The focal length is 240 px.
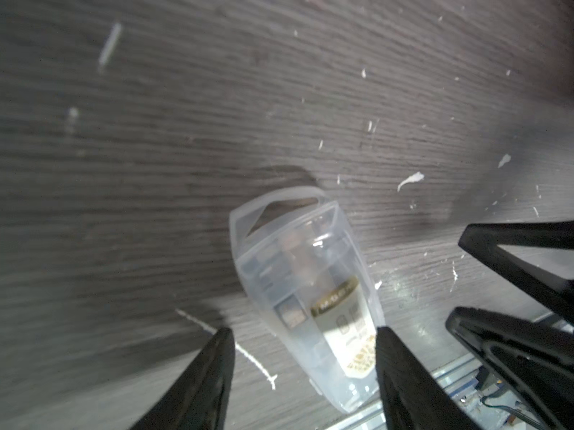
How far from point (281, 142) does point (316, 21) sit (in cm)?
3.2

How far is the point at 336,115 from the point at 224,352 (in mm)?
86

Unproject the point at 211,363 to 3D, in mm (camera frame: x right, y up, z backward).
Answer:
(-23, -43, -78)

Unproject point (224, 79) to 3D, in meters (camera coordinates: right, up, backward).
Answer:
(-0.016, 0.033, -0.062)

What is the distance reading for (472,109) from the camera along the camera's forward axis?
103mm

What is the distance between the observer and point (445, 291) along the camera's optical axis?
16.9cm

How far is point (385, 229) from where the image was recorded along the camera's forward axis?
113mm

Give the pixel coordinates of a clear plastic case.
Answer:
(303, 283)

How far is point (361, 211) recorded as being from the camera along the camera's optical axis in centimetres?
10.2

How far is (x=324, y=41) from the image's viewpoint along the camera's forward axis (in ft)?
0.22

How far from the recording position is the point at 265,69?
65mm

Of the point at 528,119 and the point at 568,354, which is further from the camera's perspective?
the point at 528,119

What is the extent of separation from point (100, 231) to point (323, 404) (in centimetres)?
16.4

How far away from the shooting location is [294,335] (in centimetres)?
8.9

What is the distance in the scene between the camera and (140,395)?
0.10 m

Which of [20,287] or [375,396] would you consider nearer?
[20,287]

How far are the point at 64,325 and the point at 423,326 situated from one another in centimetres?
20.2

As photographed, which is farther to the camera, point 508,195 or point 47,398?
point 508,195
